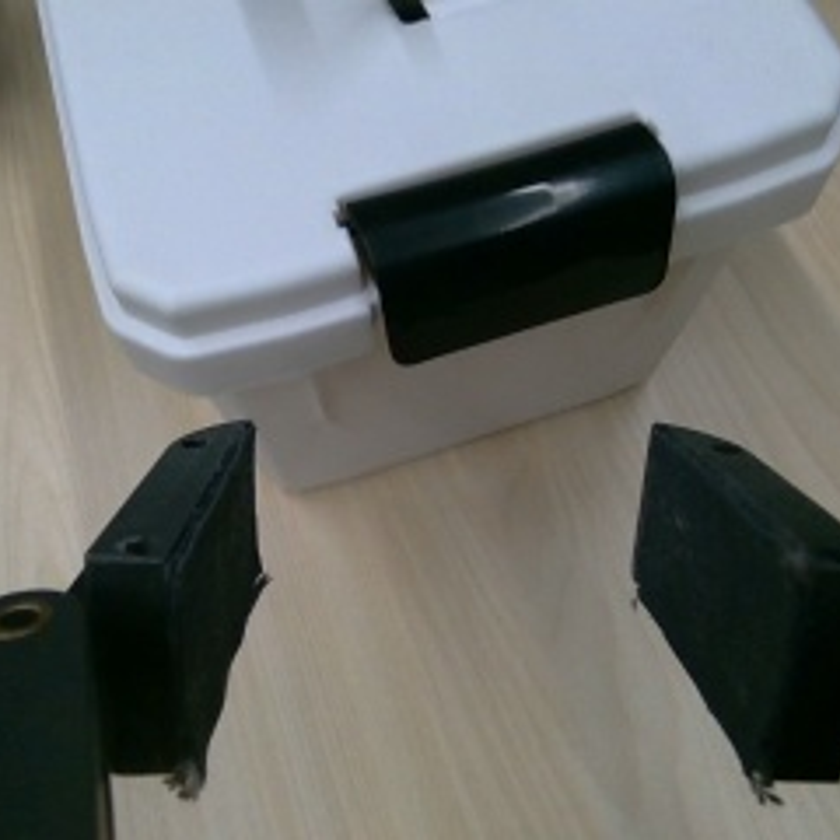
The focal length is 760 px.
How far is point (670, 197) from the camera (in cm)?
16.2
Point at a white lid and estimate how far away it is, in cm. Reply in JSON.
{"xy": [257, 110], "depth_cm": 17.1}
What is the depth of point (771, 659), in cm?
7.3
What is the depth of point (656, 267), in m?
0.173
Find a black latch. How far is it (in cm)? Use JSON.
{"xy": [505, 246], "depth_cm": 15.9}
